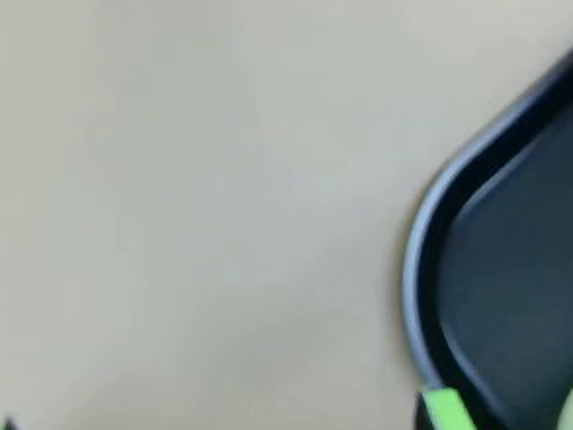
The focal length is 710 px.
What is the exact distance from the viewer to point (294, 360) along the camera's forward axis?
24.1cm

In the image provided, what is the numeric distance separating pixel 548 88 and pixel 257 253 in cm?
12.0

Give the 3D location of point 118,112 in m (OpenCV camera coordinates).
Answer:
(-0.061, -0.037, 0.252)

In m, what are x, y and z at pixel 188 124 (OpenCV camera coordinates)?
(-0.034, -0.032, 0.251)

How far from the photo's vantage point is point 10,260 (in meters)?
0.246

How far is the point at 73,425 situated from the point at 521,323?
0.525ft

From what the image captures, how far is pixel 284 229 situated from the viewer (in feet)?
0.807

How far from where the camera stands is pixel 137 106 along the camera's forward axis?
9.90 inches

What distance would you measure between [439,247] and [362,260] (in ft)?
0.088

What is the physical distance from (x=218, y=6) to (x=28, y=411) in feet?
0.540

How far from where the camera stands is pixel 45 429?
0.785ft

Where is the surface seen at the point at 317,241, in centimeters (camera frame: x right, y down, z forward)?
(1.1, 0.9, 24.5)

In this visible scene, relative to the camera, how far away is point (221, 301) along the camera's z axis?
244 mm

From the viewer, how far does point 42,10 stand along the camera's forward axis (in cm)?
25.7

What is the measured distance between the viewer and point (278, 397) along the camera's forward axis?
0.240 meters

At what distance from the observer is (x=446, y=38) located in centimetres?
25.2

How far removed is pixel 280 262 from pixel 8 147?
11.0 cm

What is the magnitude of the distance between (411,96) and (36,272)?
5.86 inches
